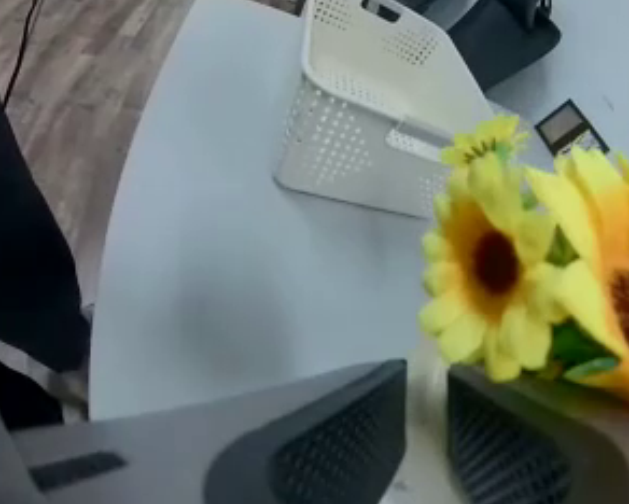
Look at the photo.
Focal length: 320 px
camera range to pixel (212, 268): 0.284 m.
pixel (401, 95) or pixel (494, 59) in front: Pixel (401, 95).
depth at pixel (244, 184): 0.336 m.
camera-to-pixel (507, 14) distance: 0.750 m.
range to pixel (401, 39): 0.468 m.
